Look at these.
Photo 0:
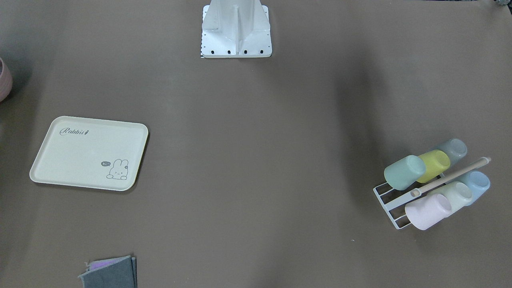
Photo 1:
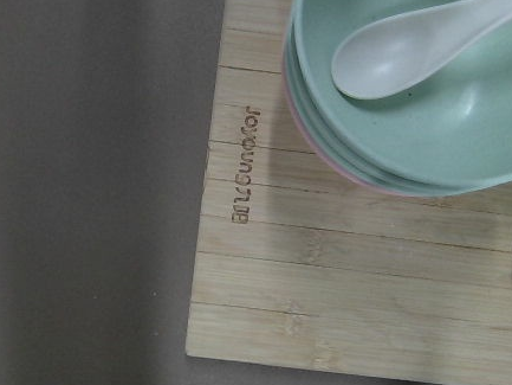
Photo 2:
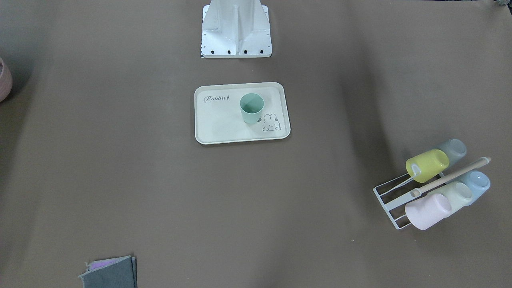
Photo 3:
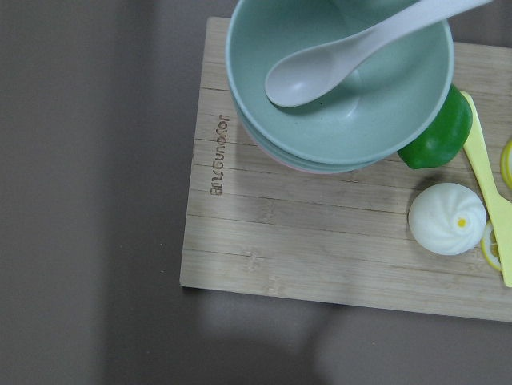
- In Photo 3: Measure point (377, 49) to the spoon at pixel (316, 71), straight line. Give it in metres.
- 0.042 m.
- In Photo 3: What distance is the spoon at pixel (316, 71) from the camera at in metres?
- 0.253 m.
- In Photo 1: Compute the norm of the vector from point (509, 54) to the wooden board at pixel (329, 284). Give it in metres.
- 0.157 m.
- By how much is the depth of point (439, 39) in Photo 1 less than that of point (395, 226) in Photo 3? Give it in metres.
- 0.062 m.
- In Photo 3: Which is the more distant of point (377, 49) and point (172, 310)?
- Point (172, 310).
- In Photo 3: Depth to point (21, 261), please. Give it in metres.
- 0.345 m.
